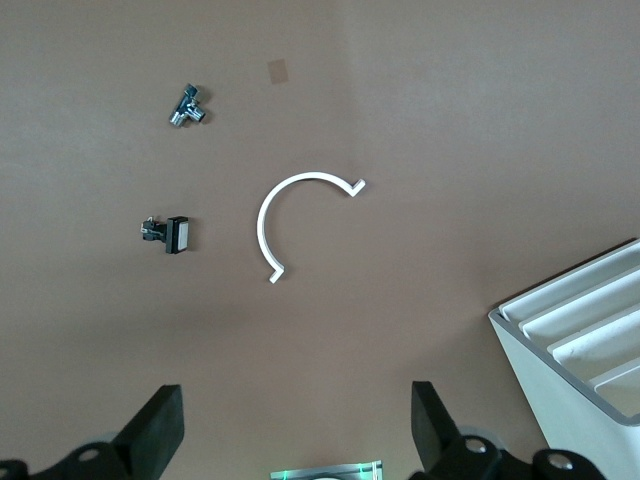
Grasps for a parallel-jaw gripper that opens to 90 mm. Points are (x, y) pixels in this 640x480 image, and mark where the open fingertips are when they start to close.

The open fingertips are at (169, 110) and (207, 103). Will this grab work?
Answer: Yes

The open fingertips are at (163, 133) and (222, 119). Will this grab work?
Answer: No

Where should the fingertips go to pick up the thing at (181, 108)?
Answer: [[174, 134], [197, 79]]

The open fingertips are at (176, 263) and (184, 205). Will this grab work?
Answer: Yes

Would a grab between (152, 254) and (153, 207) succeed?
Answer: Yes

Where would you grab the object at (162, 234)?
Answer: [[170, 205], [171, 260]]

